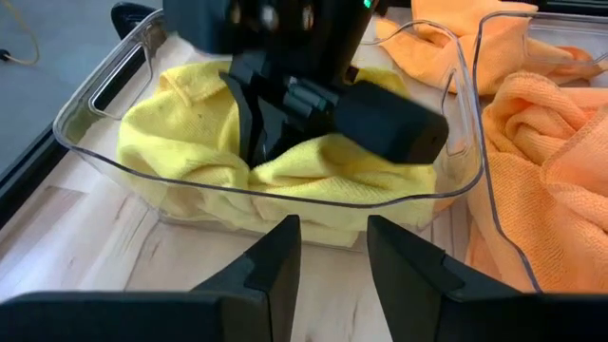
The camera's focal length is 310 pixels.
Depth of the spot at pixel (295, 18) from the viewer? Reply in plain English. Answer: I'd estimate 5.2 inches.
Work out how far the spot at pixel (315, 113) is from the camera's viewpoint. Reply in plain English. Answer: Estimated at 6.3 inches.
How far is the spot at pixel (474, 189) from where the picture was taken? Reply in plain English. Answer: The camera is 9.3 inches from the spot at pixel (474, 189).
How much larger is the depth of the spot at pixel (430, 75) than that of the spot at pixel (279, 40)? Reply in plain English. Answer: Estimated 8.5 inches.
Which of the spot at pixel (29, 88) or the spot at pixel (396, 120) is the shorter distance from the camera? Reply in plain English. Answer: I'd say the spot at pixel (396, 120).
